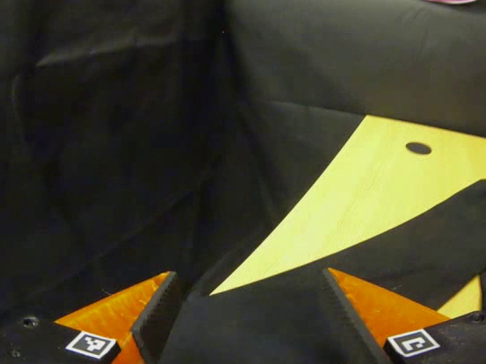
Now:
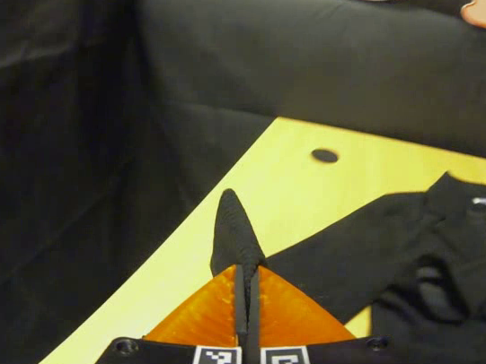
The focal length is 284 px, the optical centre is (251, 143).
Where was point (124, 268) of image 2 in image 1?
[202, 263]
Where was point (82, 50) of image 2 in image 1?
[183, 43]
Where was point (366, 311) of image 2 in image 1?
[475, 280]
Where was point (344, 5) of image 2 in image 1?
[426, 8]
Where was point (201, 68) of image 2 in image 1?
[293, 67]
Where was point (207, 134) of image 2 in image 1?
[296, 131]
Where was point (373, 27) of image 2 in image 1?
[452, 28]
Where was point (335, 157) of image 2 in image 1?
[428, 149]
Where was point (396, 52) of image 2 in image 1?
[474, 52]
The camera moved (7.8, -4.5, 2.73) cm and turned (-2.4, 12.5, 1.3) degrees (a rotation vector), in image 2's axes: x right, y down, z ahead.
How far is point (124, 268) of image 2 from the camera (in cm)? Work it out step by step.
Match in image 1: (202, 263)
Lens distortion: too large to triangulate
Estimated depth ≈ 73.0 cm
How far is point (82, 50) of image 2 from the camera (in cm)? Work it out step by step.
Match in image 1: (183, 43)
Lens distortion: too large to triangulate
Estimated depth ≈ 48.4 cm
